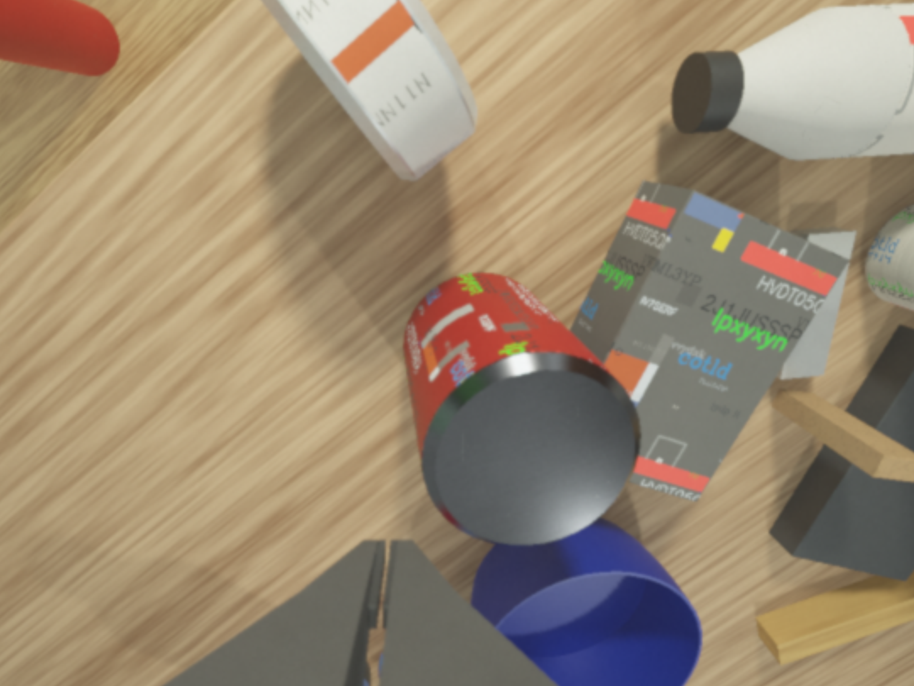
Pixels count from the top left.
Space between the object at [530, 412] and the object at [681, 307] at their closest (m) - 0.006 meters
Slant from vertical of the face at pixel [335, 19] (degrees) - 78 deg
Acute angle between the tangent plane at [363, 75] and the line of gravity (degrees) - 81 deg
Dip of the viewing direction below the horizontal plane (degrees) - 67 deg
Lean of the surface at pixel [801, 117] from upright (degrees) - 51 deg
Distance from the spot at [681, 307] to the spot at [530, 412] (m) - 0.106 meters
